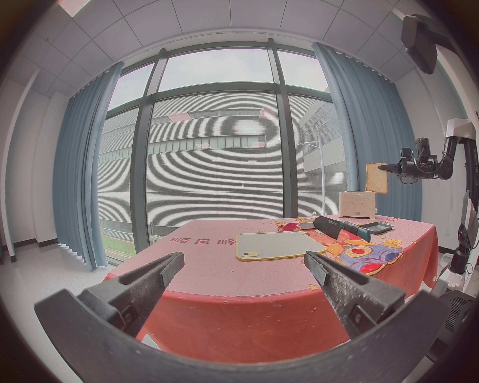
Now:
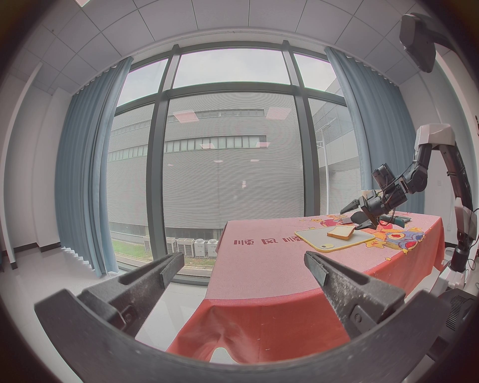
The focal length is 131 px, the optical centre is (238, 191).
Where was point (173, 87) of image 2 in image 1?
[158, 90]
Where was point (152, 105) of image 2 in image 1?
[139, 109]
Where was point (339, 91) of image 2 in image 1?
[328, 88]
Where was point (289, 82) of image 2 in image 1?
[273, 80]
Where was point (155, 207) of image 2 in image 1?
[138, 206]
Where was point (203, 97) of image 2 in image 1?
[186, 99]
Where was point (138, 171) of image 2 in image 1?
[126, 172]
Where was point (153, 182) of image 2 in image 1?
[137, 182]
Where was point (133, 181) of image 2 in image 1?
[122, 181]
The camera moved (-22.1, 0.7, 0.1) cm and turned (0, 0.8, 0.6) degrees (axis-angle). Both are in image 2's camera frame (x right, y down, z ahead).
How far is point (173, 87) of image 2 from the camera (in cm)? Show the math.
In image 1: (158, 90)
Lens distortion: too large to triangulate
Depth ≈ 116.5 cm
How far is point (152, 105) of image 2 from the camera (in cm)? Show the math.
In image 1: (139, 109)
Lens distortion: too large to triangulate
Depth ≈ 109.2 cm
